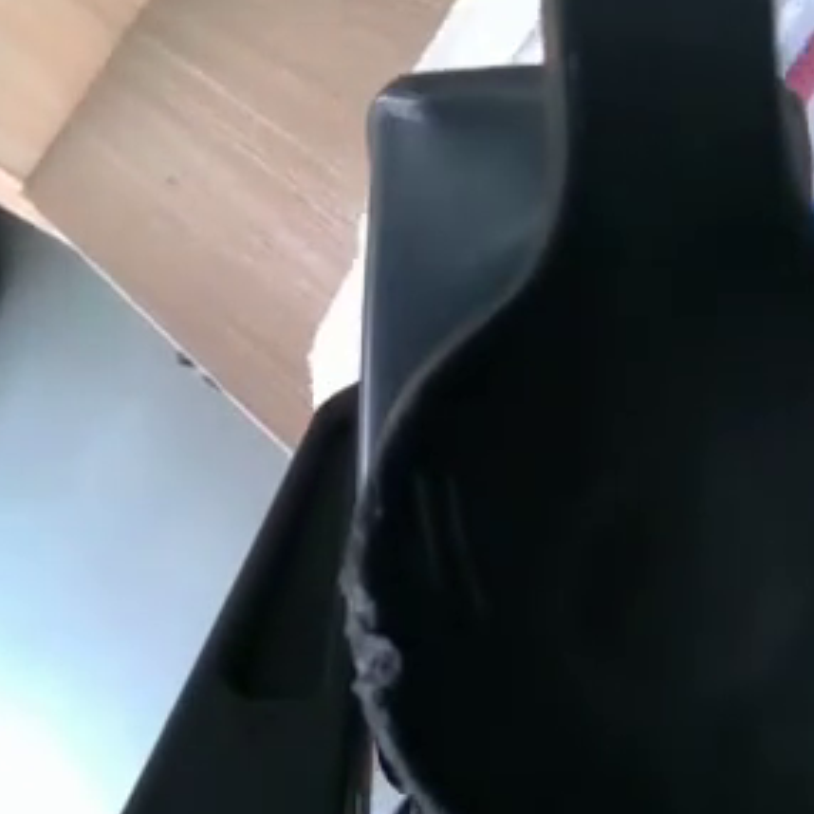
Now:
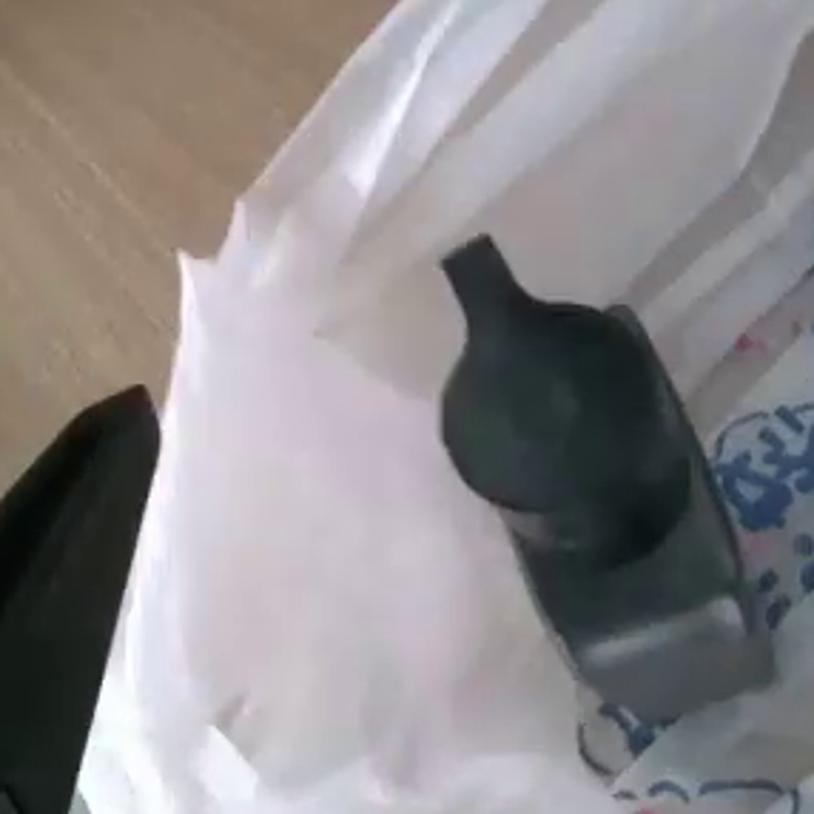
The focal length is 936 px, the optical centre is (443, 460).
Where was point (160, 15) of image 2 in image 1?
out of view
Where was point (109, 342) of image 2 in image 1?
[292, 231]
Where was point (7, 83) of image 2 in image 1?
[171, 62]
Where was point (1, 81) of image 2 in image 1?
[165, 61]
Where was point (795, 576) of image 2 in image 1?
hidden
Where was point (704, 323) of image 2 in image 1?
hidden
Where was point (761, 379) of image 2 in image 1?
hidden
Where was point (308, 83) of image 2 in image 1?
[406, 28]
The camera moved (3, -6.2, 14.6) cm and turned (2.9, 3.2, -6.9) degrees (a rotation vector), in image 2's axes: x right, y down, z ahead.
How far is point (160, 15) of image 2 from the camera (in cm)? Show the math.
Same point in image 1: out of view, so can't triangulate
Estimated depth ≈ 40.0 cm
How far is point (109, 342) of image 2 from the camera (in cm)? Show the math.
Same point in image 1: (292, 231)
Lens distortion: small
With the camera's turn undone = (292, 231) rotated by (-2.9, -3.2, 6.9) degrees = (266, 259)
Shift in x = 266 − 109 = 157 px
Pixels from centre = 266 − 443 = -177 px
Depth = (focal length × move right − pixels from centre × move ahead) ÷ shift = (936 × 3 − (-177) × 14.6) ÷ 157 = (2808 − (-2584.2)) ÷ 157 = 5392.2 ÷ 157 = 34.3 cm
